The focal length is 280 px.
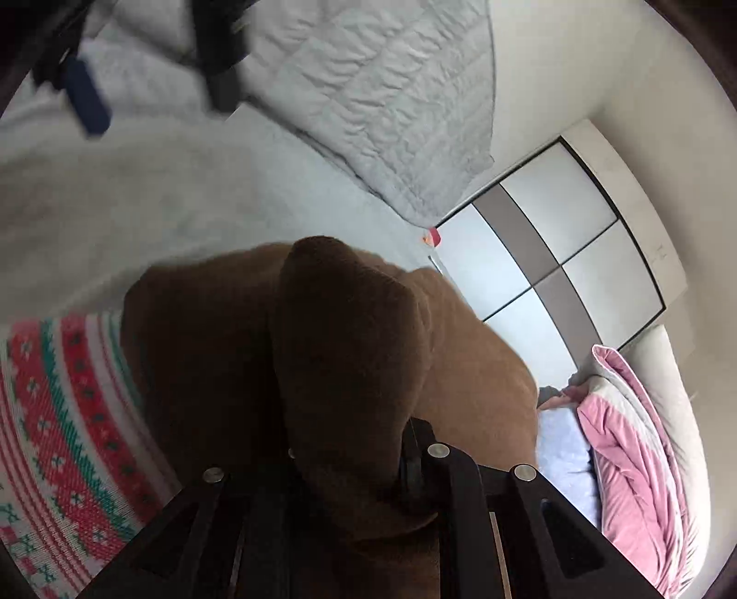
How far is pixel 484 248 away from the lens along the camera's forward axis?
6.618 feet

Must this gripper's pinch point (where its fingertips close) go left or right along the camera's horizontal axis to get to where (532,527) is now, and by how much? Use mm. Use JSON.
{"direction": "right", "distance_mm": 37}

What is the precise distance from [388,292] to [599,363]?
27.95 inches

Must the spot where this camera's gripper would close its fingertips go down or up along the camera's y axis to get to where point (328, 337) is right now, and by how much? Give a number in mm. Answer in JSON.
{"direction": "up", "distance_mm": 32}

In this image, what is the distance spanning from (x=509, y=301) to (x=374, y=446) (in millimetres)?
2199

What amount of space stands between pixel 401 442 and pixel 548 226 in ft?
7.550

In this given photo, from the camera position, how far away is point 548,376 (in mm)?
1913

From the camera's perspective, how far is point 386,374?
7.6 cm

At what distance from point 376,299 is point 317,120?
49.5 cm

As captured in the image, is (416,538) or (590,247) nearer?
(416,538)

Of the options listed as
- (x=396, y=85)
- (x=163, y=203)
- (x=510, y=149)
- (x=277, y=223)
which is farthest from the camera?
(x=510, y=149)

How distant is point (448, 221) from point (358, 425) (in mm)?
2252

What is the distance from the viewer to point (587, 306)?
5.649 feet

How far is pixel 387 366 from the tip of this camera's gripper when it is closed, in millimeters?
59

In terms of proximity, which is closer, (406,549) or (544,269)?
(406,549)

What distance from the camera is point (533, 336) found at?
1.940 metres

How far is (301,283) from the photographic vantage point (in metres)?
0.082

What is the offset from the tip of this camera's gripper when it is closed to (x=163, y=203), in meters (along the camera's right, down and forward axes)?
(-0.132, -0.111, 0.003)

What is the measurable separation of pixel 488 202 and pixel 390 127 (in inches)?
67.39

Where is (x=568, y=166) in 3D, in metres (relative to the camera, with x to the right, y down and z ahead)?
(1.608, -1.261, 1.615)

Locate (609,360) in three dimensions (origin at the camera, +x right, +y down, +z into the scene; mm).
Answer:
(613, 99, 530)

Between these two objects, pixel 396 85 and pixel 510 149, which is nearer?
pixel 396 85

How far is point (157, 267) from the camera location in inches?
4.40

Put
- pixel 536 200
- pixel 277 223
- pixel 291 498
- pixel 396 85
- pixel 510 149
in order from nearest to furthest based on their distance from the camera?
pixel 291 498
pixel 277 223
pixel 396 85
pixel 510 149
pixel 536 200

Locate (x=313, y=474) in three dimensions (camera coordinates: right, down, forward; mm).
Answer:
(-17, 45, 74)

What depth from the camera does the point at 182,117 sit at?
0.574 feet

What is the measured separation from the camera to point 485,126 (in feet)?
3.057
